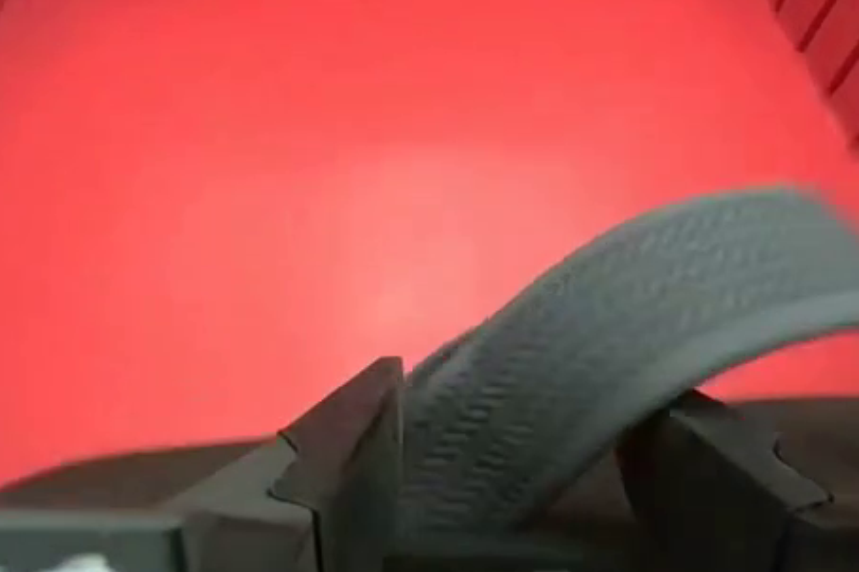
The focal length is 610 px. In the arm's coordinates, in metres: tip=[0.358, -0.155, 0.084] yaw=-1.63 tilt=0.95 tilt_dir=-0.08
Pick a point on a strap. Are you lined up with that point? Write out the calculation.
Strap: pixel (731, 275)
Spot straight below the gripper: (503, 378)
Offset right in the picture ≈ 0.029 m
Offset up in the picture ≈ 0.003 m
Picture right, in the arm's axes = (cos(yaw), sin(yaw)) = (cos(-1.63), sin(-1.63)) = (-0.059, -0.998)
Picture up, in the arm's axes = (-sin(yaw), cos(yaw)) = (0.998, -0.059)
Move = offset right · picture right + offset up · picture up = 0.029 · (-0.059, -0.998) + 0.003 · (0.998, -0.059) = (0.001, -0.029) m
New position = tip + move = (0.358, -0.155) + (0.001, -0.029) = (0.359, -0.184) m
Distance to move = √(0.001² + (-0.029)²) = 0.029 m
Lined up (within 0.02 m)? 0.029 ≥ 0.02, so no
